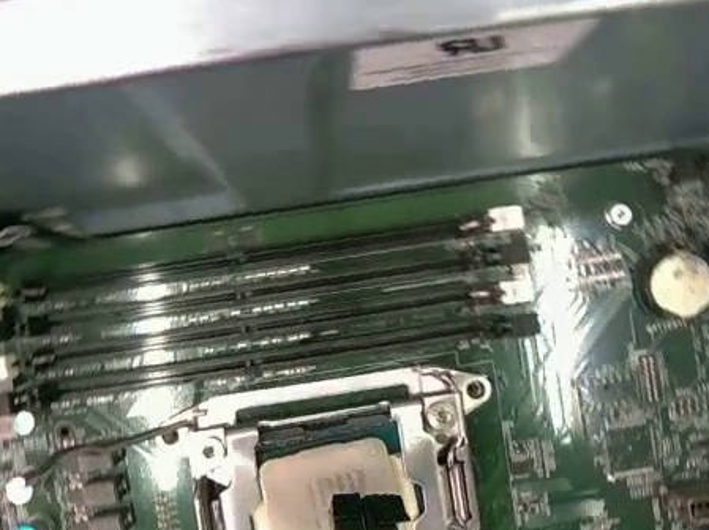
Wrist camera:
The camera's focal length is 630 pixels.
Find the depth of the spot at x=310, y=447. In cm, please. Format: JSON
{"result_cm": 18.3}
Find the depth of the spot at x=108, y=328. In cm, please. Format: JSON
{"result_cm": 18.5}
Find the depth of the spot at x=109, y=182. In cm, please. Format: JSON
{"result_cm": 13.0}
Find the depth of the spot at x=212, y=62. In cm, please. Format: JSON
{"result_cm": 7.4}
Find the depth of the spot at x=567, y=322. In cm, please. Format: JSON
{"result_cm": 19.6}
